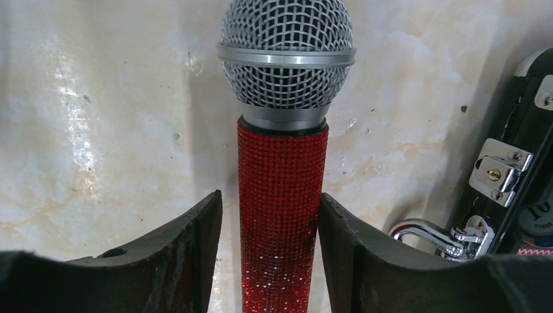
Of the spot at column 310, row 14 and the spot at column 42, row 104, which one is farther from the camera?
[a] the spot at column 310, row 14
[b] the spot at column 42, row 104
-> b
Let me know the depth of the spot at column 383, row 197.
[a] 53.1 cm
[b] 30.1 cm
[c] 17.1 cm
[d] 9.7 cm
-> c
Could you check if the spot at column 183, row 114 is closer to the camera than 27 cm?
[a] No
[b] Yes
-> b
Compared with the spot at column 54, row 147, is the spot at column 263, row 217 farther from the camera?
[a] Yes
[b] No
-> b
